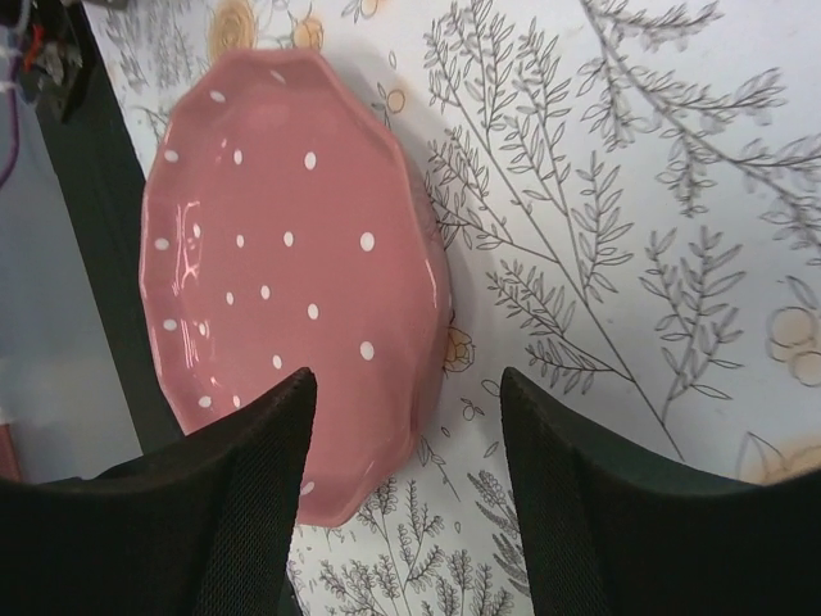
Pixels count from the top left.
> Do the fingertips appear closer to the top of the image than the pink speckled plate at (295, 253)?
No.
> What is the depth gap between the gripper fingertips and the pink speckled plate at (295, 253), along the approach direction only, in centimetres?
That'd be 7.4 centimetres.
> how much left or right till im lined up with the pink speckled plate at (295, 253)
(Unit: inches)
Looks like 1.9 inches left.
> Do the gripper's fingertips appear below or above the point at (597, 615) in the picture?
In the picture, the gripper's fingertips are above the point at (597, 615).
